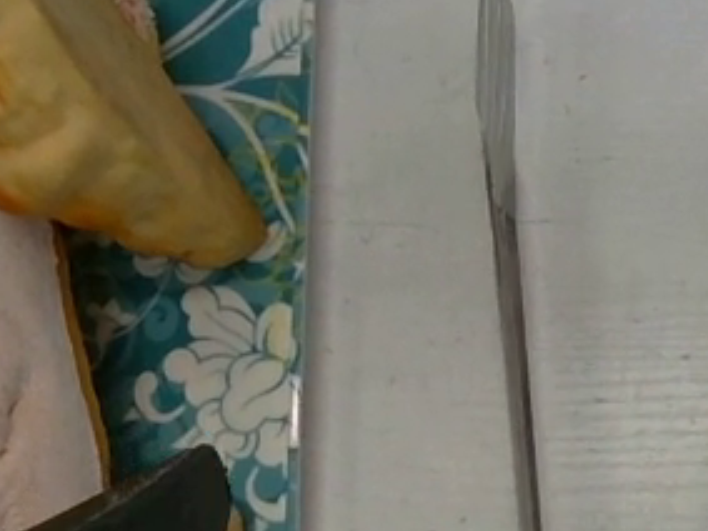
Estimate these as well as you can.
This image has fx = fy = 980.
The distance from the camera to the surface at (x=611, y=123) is 12 inches.
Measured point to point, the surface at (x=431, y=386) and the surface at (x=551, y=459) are 2 inches apart.
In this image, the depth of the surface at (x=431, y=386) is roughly 12 inches.
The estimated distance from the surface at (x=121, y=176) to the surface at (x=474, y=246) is 4 inches.
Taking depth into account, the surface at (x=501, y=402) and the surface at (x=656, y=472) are 2 inches apart.
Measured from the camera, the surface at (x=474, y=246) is 12 inches away.
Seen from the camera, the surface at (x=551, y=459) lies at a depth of 11 inches.
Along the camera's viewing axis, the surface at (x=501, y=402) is 12 inches out.
